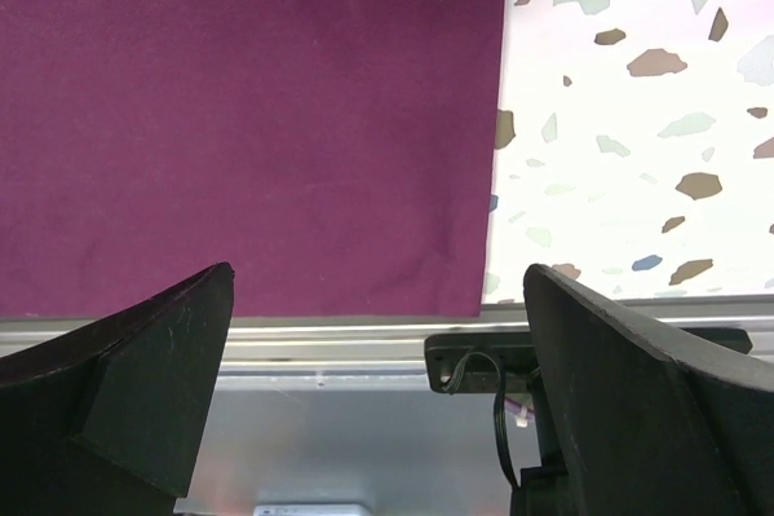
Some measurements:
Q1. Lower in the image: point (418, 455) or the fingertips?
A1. point (418, 455)

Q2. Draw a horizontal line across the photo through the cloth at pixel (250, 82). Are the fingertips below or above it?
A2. below

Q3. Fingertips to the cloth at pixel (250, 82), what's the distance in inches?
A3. 4.0 in

